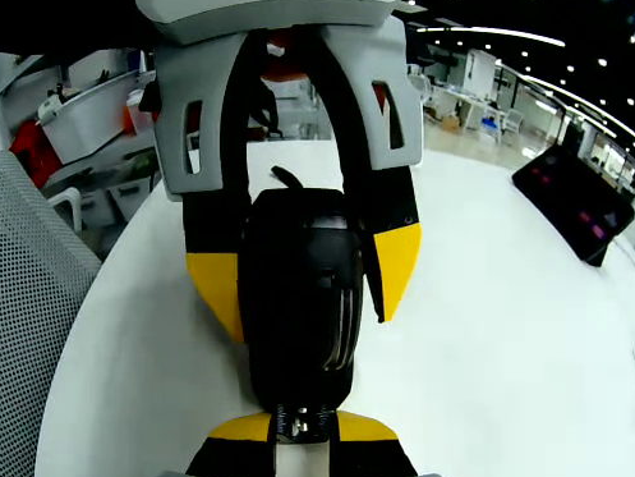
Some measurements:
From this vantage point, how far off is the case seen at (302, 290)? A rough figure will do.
88 millimetres.

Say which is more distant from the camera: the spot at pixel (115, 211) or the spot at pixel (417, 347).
The spot at pixel (115, 211).

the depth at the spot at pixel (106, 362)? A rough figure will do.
122 millimetres.

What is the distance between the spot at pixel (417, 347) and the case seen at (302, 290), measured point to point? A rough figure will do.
104 millimetres.

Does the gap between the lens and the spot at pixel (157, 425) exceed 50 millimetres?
Yes.

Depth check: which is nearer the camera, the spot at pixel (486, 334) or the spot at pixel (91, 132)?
The spot at pixel (486, 334).

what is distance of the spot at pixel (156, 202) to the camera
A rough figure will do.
275 millimetres.

